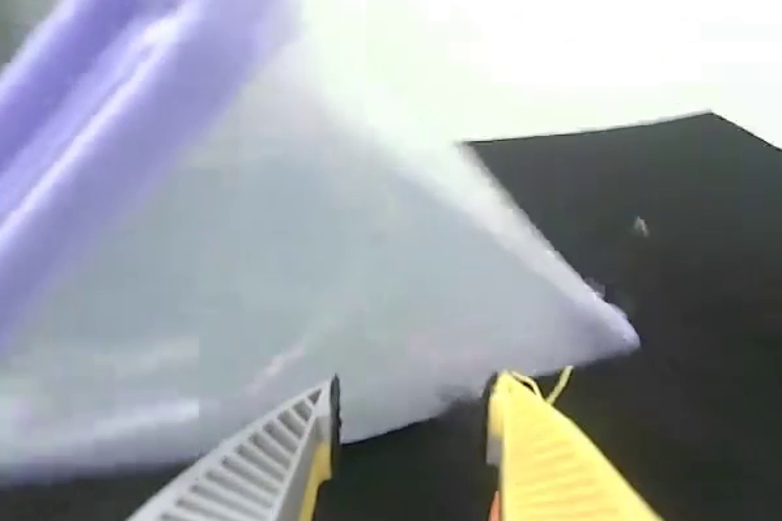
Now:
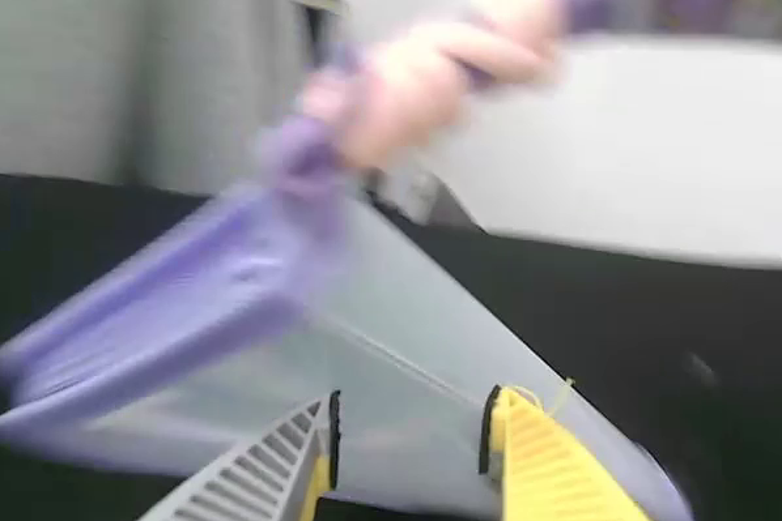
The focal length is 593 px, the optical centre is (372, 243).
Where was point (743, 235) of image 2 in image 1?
[678, 98]
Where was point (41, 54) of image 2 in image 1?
out of view
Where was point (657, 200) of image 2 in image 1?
[588, 87]
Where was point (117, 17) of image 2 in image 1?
out of view
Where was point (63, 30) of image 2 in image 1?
out of view
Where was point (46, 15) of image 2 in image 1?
out of view
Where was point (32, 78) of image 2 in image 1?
out of view
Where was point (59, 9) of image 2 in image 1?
out of view
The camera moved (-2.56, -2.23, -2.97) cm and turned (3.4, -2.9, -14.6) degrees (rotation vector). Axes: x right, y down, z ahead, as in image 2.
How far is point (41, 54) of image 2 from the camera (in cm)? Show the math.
In image 1: out of view, so can't triangulate
Depth by eye ≈ 51.2 cm
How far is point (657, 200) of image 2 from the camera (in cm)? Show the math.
In image 1: (588, 87)
Lens distortion: small
Corrected for the turn = (588, 87) rotated by (-3.4, 2.9, 14.6) degrees = (648, 184)
Disparity in y = 184 − 200 = -16 px
Pixels from centre = 184 − 243 = -59 px
Depth = (focal length × move down − pixels from centre × move ahead) ÷ disparity = (593 × (-2.23) − (-59) × (-2.97)) ÷ (-16) = (-1322.39 − 175.23) ÷ (-16) = -1497.62 ÷ (-16) = 93.6 cm
